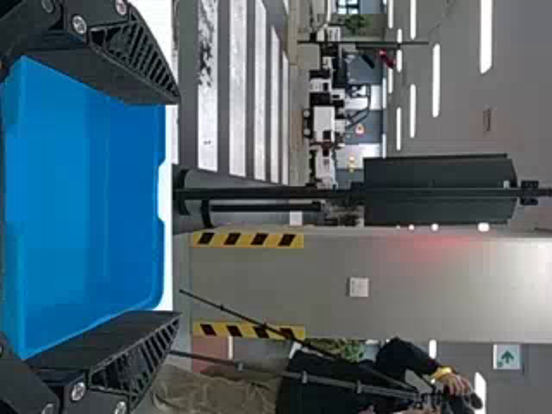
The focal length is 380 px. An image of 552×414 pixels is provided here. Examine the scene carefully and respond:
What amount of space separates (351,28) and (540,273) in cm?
763.9

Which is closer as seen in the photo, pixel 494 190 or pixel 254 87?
pixel 494 190

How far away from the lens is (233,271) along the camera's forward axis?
2.609 metres

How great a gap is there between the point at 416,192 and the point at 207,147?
182.6cm

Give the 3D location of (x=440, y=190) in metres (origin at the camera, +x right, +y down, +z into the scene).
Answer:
(0.753, -0.075, 1.641)

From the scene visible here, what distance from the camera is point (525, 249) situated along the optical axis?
2257mm

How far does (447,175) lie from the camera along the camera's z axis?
1695mm

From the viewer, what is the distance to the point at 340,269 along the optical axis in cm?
248.0

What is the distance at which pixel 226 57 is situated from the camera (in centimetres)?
340.6

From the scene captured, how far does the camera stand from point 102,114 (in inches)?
20.99

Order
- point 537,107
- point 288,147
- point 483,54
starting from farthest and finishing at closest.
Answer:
1. point 288,147
2. point 483,54
3. point 537,107

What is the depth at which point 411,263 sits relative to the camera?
2395mm

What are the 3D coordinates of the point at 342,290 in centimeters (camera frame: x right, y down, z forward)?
(44.8, 56.1, 247.8)

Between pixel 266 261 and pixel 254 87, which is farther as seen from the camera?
pixel 254 87

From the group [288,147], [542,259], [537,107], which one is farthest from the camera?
[288,147]

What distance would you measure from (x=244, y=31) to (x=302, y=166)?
432.6 centimetres

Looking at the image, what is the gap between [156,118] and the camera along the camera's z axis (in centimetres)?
54.8

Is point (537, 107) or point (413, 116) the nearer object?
point (537, 107)

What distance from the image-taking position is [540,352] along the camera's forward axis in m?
2.846

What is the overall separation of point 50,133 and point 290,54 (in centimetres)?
676.8

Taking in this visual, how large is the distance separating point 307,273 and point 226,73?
1.983 metres

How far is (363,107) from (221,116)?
6305 millimetres

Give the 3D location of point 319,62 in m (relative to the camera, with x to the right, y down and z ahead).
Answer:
(0.874, -2.828, 7.274)
